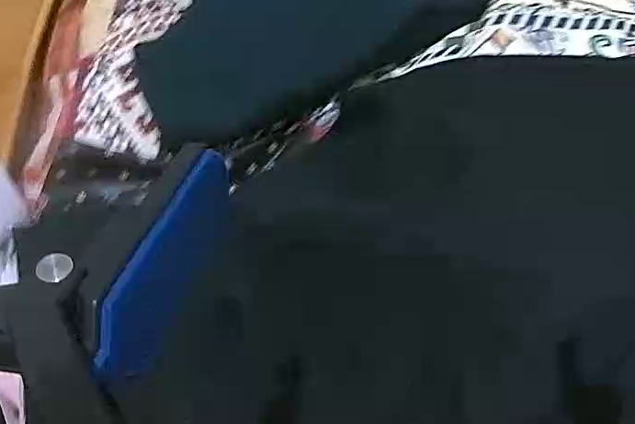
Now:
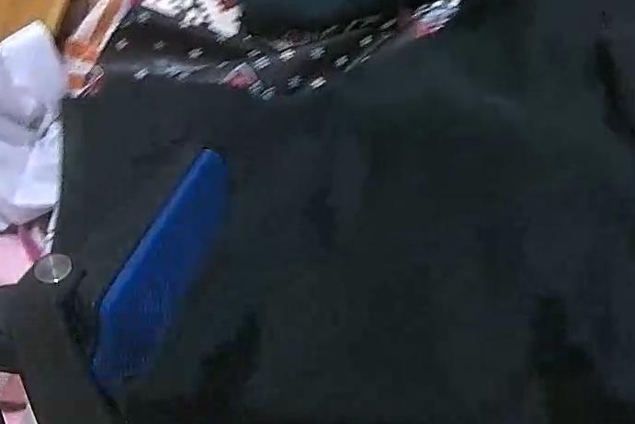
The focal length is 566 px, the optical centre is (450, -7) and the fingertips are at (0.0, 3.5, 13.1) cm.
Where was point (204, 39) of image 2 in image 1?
[129, 162]
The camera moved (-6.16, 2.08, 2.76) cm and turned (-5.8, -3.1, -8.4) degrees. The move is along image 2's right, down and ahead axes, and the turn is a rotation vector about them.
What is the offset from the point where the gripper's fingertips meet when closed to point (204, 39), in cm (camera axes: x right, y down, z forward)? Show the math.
Same point in image 1: (129, 162)
Lens distortion: too large to triangulate
Depth by eye ≈ 31.5 cm
Right of the camera ≈ -14.7 cm
Down from the camera ≈ 2.8 cm
Offset = (right, down, depth) − fingertips = (-14.7, 2.8, 31.5) − (0.0, 3.5, 13.1) = (-14.7, -0.7, 18.4) cm
Would closing now pinch that exact spot? no
